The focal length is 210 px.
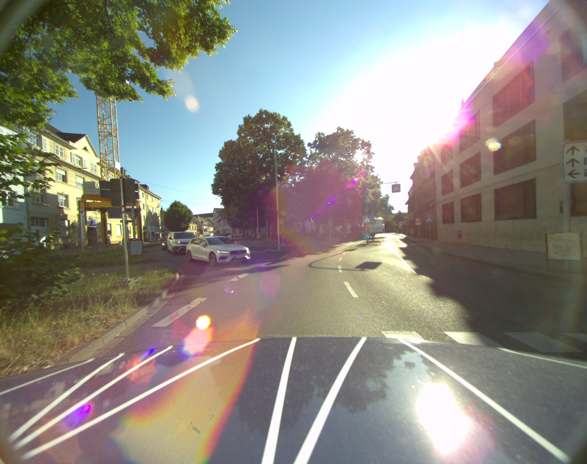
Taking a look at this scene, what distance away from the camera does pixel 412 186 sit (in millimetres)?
42553

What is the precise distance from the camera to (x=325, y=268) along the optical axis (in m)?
9.60

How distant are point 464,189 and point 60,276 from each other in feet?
76.9

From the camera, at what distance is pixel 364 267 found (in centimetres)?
964

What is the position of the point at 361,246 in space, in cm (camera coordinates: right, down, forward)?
(679, 126, 2103)

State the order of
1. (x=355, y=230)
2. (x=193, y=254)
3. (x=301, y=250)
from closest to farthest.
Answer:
(x=193, y=254), (x=301, y=250), (x=355, y=230)

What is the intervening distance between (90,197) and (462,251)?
41.8m

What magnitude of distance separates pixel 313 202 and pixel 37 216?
35258mm

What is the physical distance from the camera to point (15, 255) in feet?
14.2

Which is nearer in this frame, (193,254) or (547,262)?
(547,262)

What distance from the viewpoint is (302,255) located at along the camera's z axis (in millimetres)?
14603

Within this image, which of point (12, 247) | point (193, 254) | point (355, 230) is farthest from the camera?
point (355, 230)

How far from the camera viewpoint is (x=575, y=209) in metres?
9.03

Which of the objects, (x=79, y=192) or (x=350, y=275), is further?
(x=79, y=192)

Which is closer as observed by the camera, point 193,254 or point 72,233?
point 193,254

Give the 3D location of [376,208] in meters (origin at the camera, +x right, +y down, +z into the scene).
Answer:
(21.09, -6.74, 53.26)

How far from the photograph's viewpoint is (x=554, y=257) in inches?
259

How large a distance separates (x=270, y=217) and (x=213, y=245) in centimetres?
1380

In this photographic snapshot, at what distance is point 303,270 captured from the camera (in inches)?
363

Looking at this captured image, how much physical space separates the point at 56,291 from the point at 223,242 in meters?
7.94

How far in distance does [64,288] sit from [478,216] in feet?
73.2

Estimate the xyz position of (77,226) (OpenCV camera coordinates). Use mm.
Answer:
(-31608, -1117, 30005)

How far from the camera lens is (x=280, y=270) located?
895 cm
